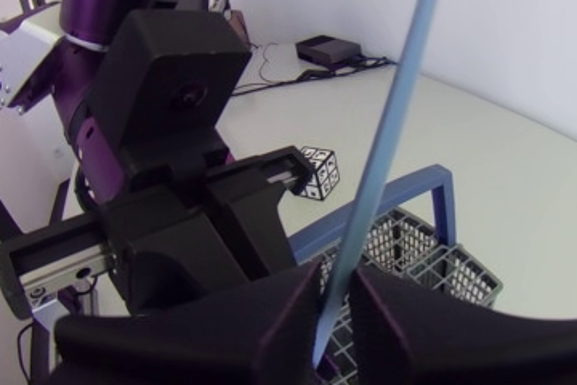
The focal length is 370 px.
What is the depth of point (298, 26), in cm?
149.4
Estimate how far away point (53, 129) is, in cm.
216.0
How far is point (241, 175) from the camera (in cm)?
15.3
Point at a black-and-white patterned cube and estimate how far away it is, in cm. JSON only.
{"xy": [327, 169], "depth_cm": 58.9}
